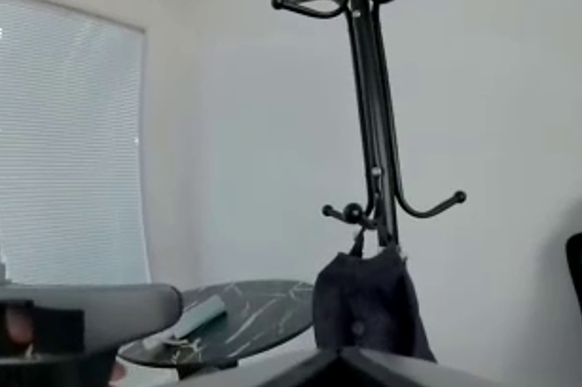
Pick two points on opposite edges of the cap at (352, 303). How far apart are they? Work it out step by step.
Real span ≈ 11.9 cm
Opposite edges: (313, 303), (418, 303)
Span in pixels = 418 − 313 = 105 px
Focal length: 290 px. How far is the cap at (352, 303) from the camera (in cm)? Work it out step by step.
Depth = focal length × real span ÷ span in pixels = 290 × 11.9 ÷ 105 = 32.9 cm
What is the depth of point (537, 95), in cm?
77.8
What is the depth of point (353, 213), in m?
0.285
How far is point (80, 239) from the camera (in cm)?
127.0
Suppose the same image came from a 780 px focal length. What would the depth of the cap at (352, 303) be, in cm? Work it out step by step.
Depth = focal length × real span ÷ span in pixels = 780 × 11.9 ÷ 105 = 88.4 cm
